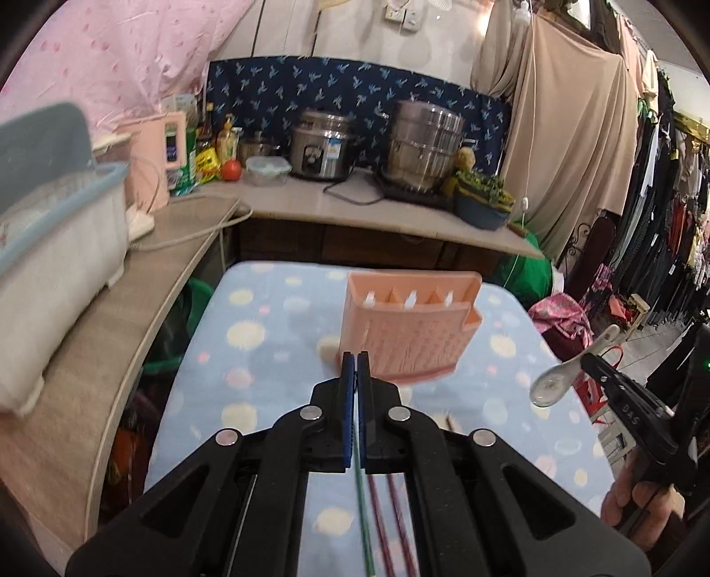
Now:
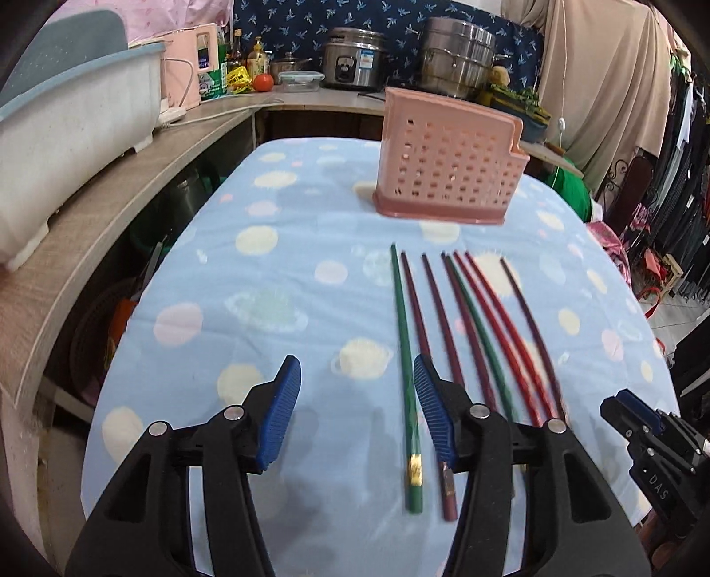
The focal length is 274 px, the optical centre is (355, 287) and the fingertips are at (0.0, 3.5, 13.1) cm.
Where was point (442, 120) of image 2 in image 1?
[398, 320]
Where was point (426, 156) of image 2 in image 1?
[383, 346]
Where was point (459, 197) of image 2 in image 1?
[413, 367]
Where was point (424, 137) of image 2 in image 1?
[381, 334]
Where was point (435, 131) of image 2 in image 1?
[391, 329]
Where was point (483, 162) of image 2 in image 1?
[436, 340]
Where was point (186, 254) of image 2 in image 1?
[181, 428]
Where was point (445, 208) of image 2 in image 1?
[400, 377]
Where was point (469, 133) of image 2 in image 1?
[423, 323]
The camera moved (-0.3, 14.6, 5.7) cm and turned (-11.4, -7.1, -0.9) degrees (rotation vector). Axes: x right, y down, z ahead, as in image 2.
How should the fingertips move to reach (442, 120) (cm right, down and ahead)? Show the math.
In image 1: (398, 320)
Lens distortion: too large to triangulate
Depth by eye ~ 22.6 cm
Right of the camera ~ 8.6 cm
Down from the camera ~ -16.6 cm
Offset = (right, down, depth) - fingertips = (8.6, -16.6, 22.6) - (0.0, 3.5, 13.1) = (8.6, -20.1, 9.5) cm
Would closing now pinch that exact spot? no
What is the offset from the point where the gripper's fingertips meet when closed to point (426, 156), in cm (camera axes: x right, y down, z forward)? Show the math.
In image 1: (383, 346)
Lens distortion: too large to triangulate
Depth by eye ~ 26.0 cm
Right of the camera ~ 7.5 cm
Down from the camera ~ -13.9 cm
Offset = (right, down, depth) - fingertips = (7.5, -13.9, 26.0) - (0.0, 3.5, 13.1) = (7.5, -17.4, 12.9) cm
Would closing now pinch that exact spot? no
